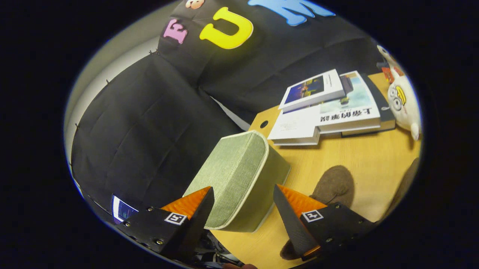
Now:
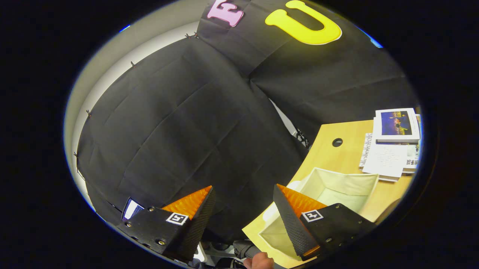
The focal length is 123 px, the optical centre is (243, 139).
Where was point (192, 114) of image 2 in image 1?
[153, 120]
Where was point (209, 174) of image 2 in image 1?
[171, 168]
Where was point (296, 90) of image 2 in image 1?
[231, 89]
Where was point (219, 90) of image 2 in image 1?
[173, 99]
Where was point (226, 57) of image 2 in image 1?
[178, 70]
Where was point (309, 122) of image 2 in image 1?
[250, 114]
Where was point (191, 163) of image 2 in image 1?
[155, 160]
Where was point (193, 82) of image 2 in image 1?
[153, 94]
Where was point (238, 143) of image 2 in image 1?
[191, 140]
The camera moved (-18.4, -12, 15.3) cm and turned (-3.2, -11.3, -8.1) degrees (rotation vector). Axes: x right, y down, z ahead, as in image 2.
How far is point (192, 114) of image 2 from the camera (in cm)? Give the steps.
Match in image 1: (153, 120)
Lens distortion: too large to triangulate
Depth by eye ≈ 70.1 cm
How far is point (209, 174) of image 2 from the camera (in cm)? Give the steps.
Match in image 1: (171, 168)
Lens distortion: too large to triangulate
Depth by eye ≈ 74.2 cm
